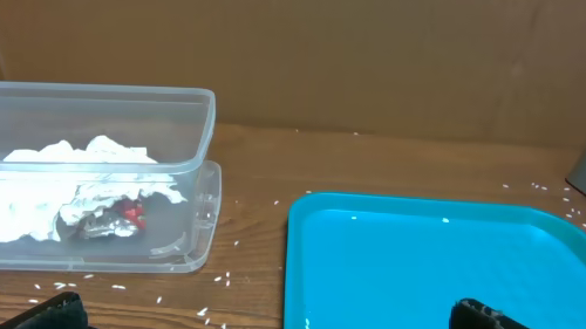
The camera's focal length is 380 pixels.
Pixel (x=519, y=256) lies at roughly 38.0 centimetres from the camera.
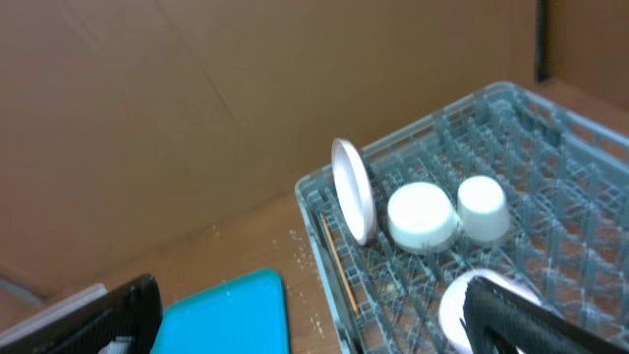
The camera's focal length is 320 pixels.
Pixel (x=298, y=22) lies at roughly 58.0 centimetres from the camera.
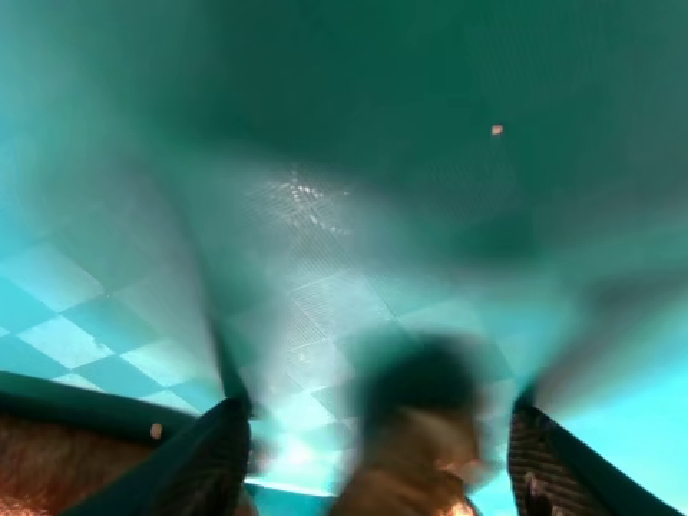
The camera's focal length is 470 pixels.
Pixel (x=435, y=293) lies at roughly 7.3 centimetres from the camera.
